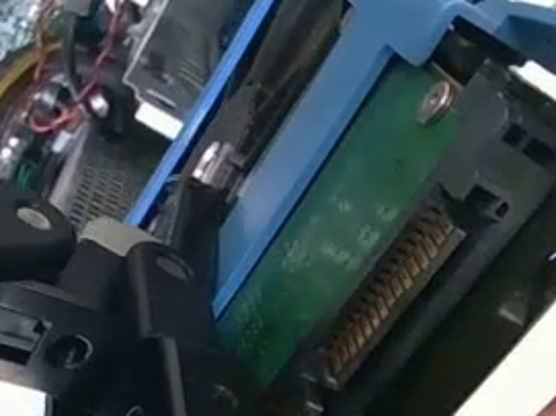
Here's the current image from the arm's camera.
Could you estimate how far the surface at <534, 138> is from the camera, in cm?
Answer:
9.6
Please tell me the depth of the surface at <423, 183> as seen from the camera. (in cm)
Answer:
10.3
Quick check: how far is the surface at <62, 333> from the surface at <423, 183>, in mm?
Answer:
50
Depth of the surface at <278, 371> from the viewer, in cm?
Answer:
11.1
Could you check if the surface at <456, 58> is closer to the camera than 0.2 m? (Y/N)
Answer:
Y.
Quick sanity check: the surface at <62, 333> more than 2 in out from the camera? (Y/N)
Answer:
Y.
